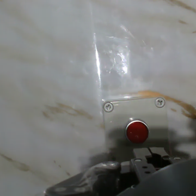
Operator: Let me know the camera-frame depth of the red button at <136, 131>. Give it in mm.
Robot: about 275 mm
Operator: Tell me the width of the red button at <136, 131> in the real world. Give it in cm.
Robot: about 2.5 cm
